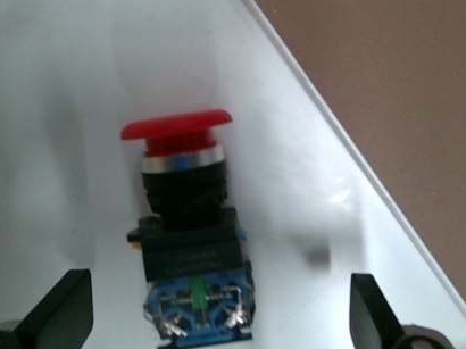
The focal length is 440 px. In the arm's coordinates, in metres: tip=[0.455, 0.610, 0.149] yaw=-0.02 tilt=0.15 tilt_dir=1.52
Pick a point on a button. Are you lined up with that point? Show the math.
Button: pixel (185, 224)
Where the gripper would land: (225, 283)
Error right in the picture ≈ -0.013 m
Error up in the picture ≈ 0.025 m
Picture right, in the arm's axes = (cos(yaw), sin(yaw)) = (cos(-0.02), sin(-0.02)) = (1.000, -0.020)
Picture up, in the arm's axes = (-sin(yaw), cos(yaw)) = (0.020, 1.000)
Move = error right × picture right + error up × picture up = -0.013 × (1.000, -0.020) + 0.025 × (0.020, 1.000) = (-0.012, 0.025) m
New position = tip + move = (0.455, 0.610) + (-0.012, 0.025) = (0.443, 0.635) m
Distance to move = √((-0.012)² + 0.025²) = 0.028 m
Lined up (within 0.02 m)? 0.028 ≥ 0.02, so no
